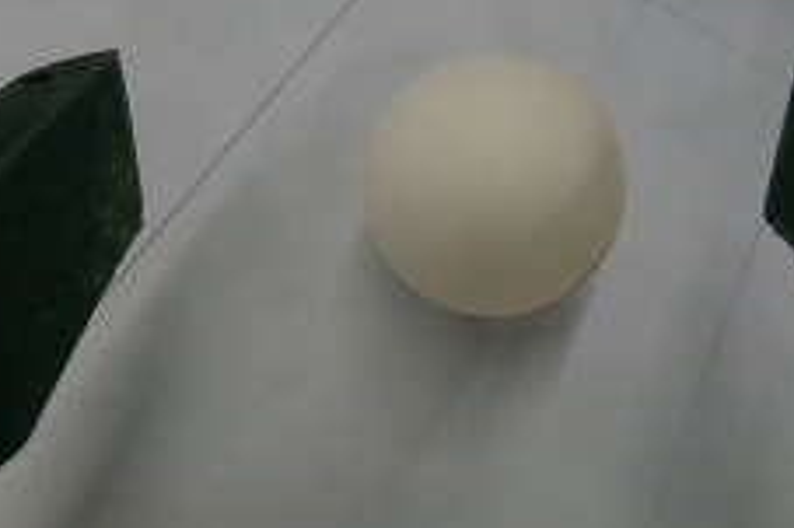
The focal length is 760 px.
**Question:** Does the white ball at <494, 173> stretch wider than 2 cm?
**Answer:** Yes

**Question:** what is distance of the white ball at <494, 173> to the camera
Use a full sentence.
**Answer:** Measured from the camera, the white ball at <494, 173> is 10.0 cm away.

